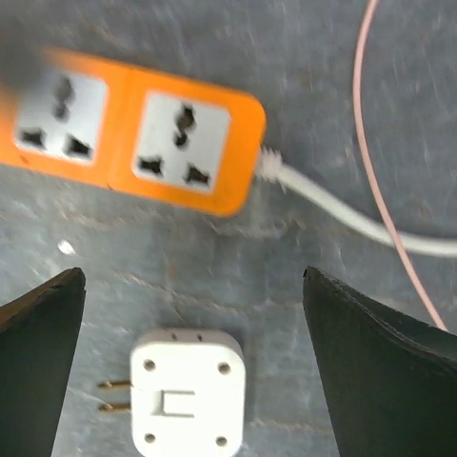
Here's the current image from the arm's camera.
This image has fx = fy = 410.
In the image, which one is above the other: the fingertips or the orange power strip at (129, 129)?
In the image, the orange power strip at (129, 129) is above the fingertips.

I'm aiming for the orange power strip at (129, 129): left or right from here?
Left, that's it.

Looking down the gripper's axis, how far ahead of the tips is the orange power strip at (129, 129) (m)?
About 0.053 meters, forward only.

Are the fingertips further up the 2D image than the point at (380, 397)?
Yes.

